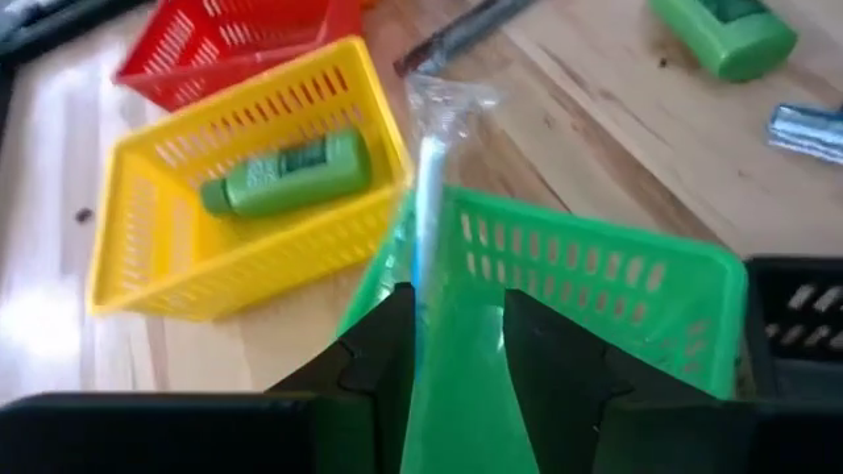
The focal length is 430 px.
[request] What's the depth of the green basket at pixel <594, 285> in this frame?
[1] 0.117 m [2] 0.165 m
[reply] 2
[request] The green basket at pixel <594, 285> sideways from the fingers: how far?
[1] right by 0.056 m [2] left by 0.056 m
[reply] 1
